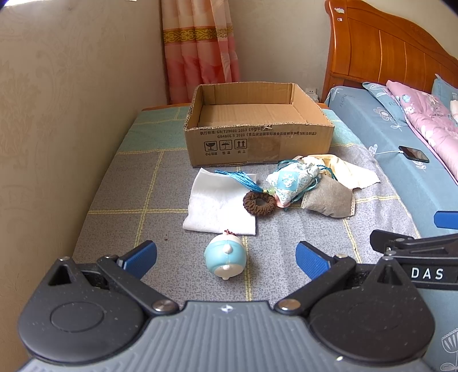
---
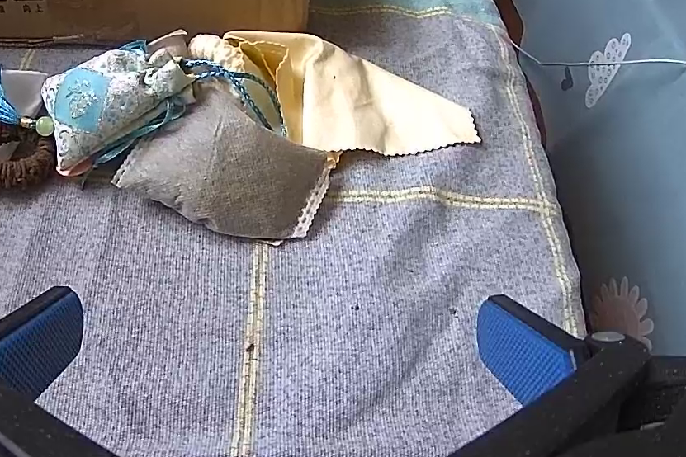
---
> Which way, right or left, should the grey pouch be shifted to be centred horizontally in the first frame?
left
